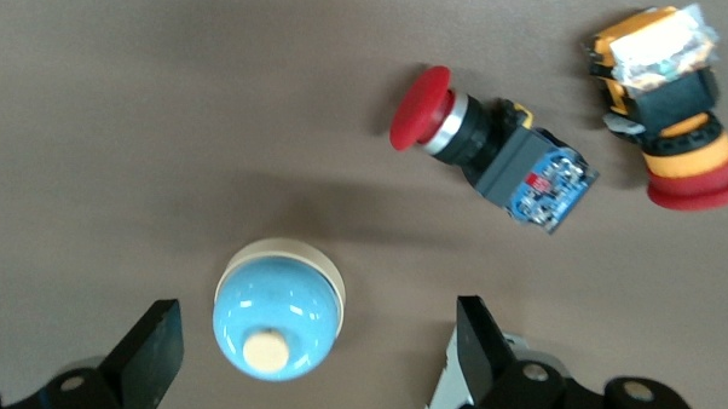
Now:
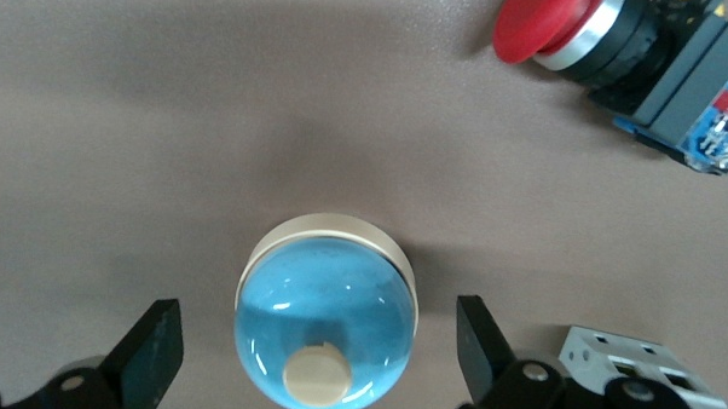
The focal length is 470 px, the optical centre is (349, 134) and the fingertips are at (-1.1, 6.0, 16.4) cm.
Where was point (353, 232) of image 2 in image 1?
[301, 255]
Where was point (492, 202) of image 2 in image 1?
[399, 232]
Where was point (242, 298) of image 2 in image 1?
[219, 296]
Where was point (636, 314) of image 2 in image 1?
[503, 313]
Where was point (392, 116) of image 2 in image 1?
[328, 173]
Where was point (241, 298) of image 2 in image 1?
[219, 296]
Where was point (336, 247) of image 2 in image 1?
[286, 265]
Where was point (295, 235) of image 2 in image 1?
[260, 254]
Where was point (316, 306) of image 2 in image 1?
[269, 305]
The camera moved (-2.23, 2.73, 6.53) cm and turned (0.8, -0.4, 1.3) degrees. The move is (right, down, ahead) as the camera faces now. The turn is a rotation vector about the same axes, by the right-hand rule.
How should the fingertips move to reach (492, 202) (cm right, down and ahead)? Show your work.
In image 1: (399, 232)
Lens distortion: small
Corrected for the turn = (399, 232) rotated by (-0.8, 0.4, -1.3) degrees = (405, 238)
Disparity in x = 405 − 492 = -87 px
Pixels from centre = 405 − 349 = 56 px
Depth = (focal length × move right − pixels from centre × move ahead) ÷ disparity = (470 × (-2.23) − 56 × 6.53) ÷ (-87) = (-1048.1 − 365.68) ÷ (-87) = -1413.78 ÷ (-87) = 16.3 cm
Right of the camera = (x − centre x) × depth ÷ focal length = (492 − 349) × 16.3 ÷ 470 = 5.0 cm
Down from the camera = (y − centre y) × depth ÷ focal length = (202 − 134) × 16.3 ÷ 470 = 2.4 cm
Offset = (right, down, depth) − fingertips = (5.0, 2.4, 16.3) − (-1.1, 6.0, 16.4) = (6.1, -3.6, -0.1) cm
Between the fingers? no
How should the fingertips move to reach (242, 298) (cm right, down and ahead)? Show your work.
In image 1: (219, 296)
Lens distortion: small
Corrected for the turn = (219, 296) rotated by (-0.8, 0.4, -1.3) degrees = (226, 306)
Disparity in x = 226 − 242 = -16 px
Pixels from centre = 226 − 349 = -123 px
Depth = (focal length × move right − pixels from centre × move ahead) ÷ disparity = (470 × (-2.23) − (-123) × 6.53) ÷ (-16) = (-1048.1 − (-803.19)) ÷ (-16) = -244.91 ÷ (-16) = 15.3 cm
Right of the camera = (x − centre x) × depth ÷ focal length = (242 − 349) × 15.3 ÷ 470 = -3.5 cm
Down from the camera = (y − centre y) × depth ÷ focal length = (298 − 134) × 15.3 ÷ 470 = 5.3 cm
Offset = (right, down, depth) − fingertips = (-3.5, 5.3, 15.3) − (-1.1, 6.0, 16.4) = (-2.4, -0.7, -1.1) cm
Between the fingers? maybe
